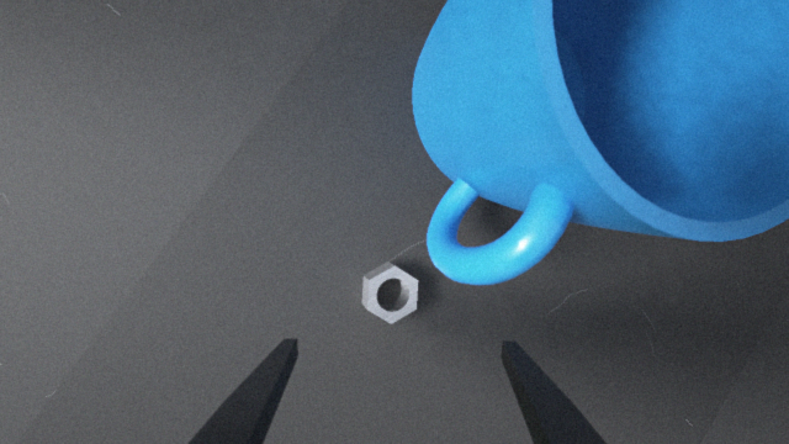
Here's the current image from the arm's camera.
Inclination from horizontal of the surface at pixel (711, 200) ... 89°
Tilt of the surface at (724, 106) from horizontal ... 88°
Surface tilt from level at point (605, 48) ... 82°
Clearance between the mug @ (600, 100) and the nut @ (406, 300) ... 2.0 centimetres
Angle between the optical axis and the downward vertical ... 16°
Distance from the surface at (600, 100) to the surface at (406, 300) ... 11.5 centimetres
